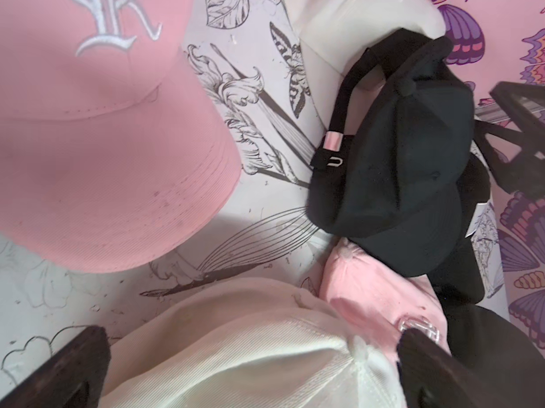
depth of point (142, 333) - 17.4cm.
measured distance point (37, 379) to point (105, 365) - 2.7cm.
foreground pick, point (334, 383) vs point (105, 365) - Point (105, 365).
